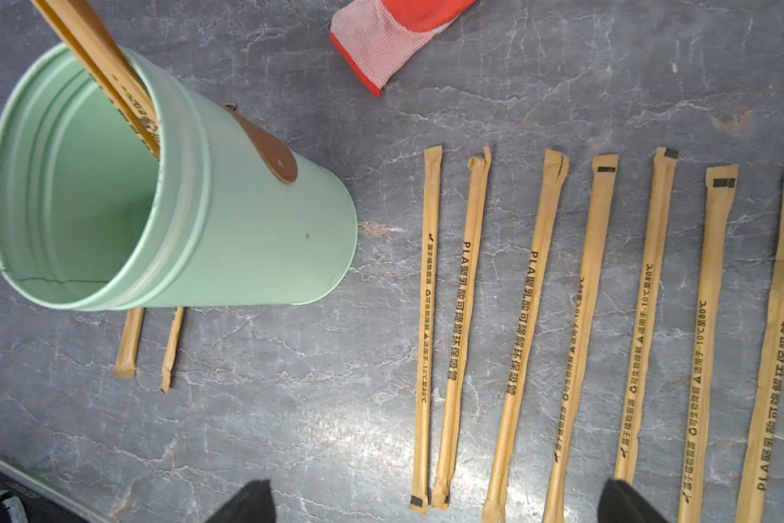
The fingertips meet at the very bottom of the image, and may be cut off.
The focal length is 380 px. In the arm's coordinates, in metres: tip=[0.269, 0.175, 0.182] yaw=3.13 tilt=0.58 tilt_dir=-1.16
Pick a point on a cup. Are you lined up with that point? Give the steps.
Cup: at (214, 234)
Spot straight below the gripper: (498, 385)
Error right in the image ~ -0.112 m
Error up in the image ~ 0.076 m
Image right, in the arm's axes = (cos(yaw), sin(yaw)) = (cos(3.13), sin(3.13)) = (-1.000, 0.012)
Image up, in the arm's axes = (-sin(yaw), cos(yaw)) = (-0.012, -1.000)
Move = error right * image right + error up * image up = -0.112 * (-1.000, 0.012) + 0.076 * (-0.012, -1.000) = (0.111, -0.077) m
Goal = tip + move = (0.269, 0.175) + (0.111, -0.077) = (0.380, 0.098) m
Length of the move = sqrt(0.111**2 + (-0.077)**2) = 0.135 m
Lined up (within 0.02 m)? 0.135 >= 0.02, so no
